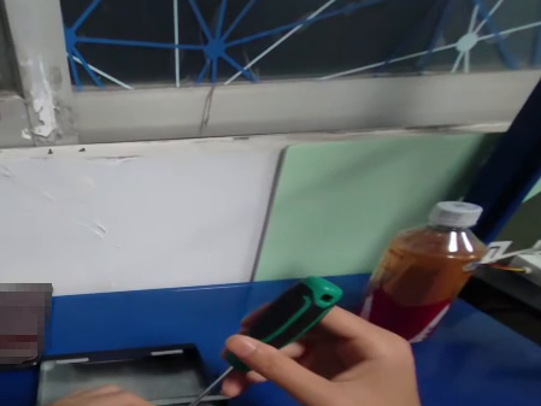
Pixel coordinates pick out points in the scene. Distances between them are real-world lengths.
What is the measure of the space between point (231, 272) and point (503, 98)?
462mm

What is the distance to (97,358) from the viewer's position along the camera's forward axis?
0.294m

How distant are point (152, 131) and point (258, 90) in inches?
5.56

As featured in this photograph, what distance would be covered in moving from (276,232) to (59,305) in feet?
0.997

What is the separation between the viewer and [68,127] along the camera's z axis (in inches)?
15.47

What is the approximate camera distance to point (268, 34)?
1.657 feet

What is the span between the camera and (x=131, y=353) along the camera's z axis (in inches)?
12.23

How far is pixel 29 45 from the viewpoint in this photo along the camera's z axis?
1.134 feet

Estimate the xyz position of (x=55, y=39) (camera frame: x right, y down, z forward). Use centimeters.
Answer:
(-20.3, -21.4, 35.4)

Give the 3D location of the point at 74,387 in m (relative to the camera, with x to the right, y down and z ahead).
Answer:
(-0.162, 0.217, 0.271)

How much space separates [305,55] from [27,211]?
0.404 m

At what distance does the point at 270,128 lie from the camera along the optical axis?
54.2 centimetres

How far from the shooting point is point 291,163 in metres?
0.452

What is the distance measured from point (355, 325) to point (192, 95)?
39.3 cm

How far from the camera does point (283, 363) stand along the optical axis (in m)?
0.193

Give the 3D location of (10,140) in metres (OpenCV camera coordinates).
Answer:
(-0.281, -0.103, 0.370)

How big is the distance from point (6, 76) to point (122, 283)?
0.342 meters

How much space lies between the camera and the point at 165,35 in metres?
0.450
